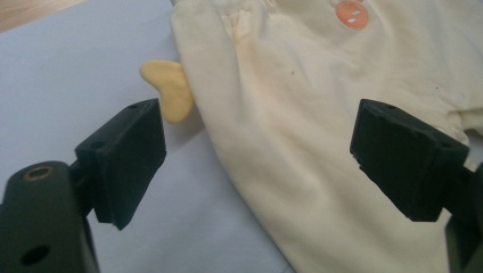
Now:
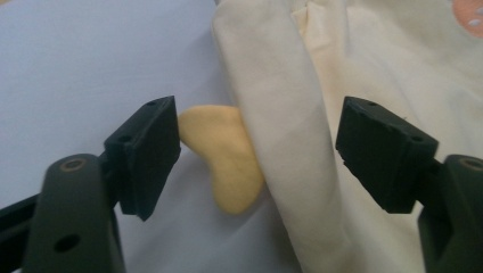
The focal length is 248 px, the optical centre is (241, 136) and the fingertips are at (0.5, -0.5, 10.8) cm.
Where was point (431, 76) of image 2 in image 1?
[323, 54]
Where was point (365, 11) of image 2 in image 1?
[282, 16]
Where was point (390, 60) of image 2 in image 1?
[296, 45]
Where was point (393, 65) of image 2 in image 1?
[298, 47]
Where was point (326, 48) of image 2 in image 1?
[247, 36]
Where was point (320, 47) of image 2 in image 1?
[244, 35]
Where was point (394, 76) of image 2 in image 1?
[297, 53]
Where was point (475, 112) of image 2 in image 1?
[351, 74]
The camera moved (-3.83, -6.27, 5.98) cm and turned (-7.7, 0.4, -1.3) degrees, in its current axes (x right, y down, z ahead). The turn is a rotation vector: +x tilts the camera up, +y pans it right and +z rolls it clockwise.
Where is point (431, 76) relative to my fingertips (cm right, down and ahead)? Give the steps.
In image 1: (323, 54)
Lens distortion: small
With the camera's turn undone = (323, 54) rotated by (7.7, -0.4, 1.3) degrees = (328, 17)
Parallax in x = 328 - 431 = -103 px
Pixels from centre = 328 - 241 = 87 px
Depth = (focal length * move right - pixels from centre * move ahead) / parallax = (248 * (-3.83) - 87 * 5.98) / (-103) = (-949.84 - 520.26) / (-103) = -1470.1 / (-103) = 14.3 cm
Right of the camera = (x - centre x) * depth / focal length = (431 - 241) * 14.3 / 248 = 11.0 cm
Down from the camera = (y - centre y) * depth / focal length = (76 - 136) * 14.3 / 248 = -3.5 cm
Offset = (right, down, depth) - fingertips = (11.0, -3.5, 14.3) - (0.5, -0.5, 10.8) = (10.5, -3.0, 3.5) cm
If I closed now, would that point be between the fingertips? no
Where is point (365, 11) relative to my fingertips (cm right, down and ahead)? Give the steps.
In image 1: (282, 16)
Lens distortion: small
With the camera's turn undone = (282, 16) rotated by (7.7, -0.4, 1.3) degrees = (287, -27)
Parallax in x = 287 - 365 = -78 px
Pixels from centre = 287 - 241 = 46 px
Depth = (focal length * move right - pixels from centre * move ahead) / parallax = (248 * (-3.83) - 46 * 5.98) / (-78) = (-949.84 - 275.08) / (-78) = -1224.92 / (-78) = 15.7 cm
Right of the camera = (x - centre x) * depth / focal length = (365 - 241) * 15.7 / 248 = 7.8 cm
Down from the camera = (y - centre y) * depth / focal length = (11 - 136) * 15.7 / 248 = -7.9 cm
Offset = (right, down, depth) - fingertips = (7.8, -7.9, 15.7) - (0.5, -0.5, 10.8) = (7.3, -7.4, 4.9) cm
If I closed now, would that point be between the fingertips? no
